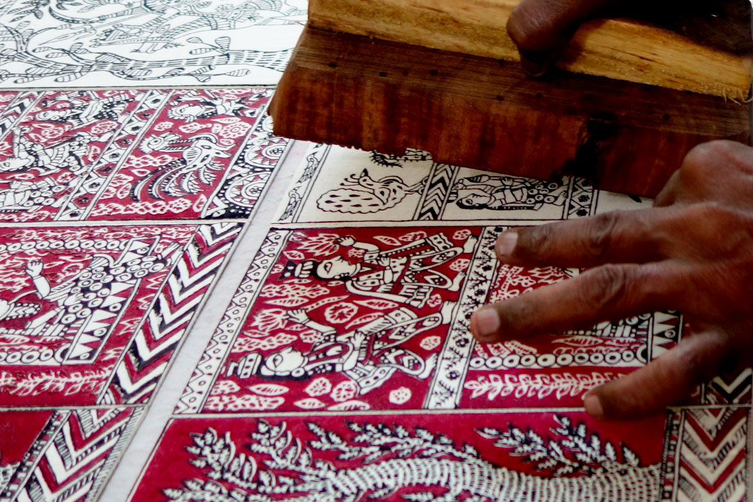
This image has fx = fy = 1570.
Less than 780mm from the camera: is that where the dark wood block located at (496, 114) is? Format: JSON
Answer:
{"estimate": true}
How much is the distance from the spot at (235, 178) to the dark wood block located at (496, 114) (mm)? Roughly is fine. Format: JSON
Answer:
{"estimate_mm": 122}
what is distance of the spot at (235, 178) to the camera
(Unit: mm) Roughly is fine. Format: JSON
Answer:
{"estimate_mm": 638}
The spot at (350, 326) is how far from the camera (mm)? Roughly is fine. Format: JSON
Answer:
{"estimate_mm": 562}
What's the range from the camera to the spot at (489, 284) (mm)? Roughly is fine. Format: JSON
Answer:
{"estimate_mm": 578}
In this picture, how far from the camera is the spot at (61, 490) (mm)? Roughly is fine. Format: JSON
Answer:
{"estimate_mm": 511}
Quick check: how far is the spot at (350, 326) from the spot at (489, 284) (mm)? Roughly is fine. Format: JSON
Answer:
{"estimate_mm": 53}
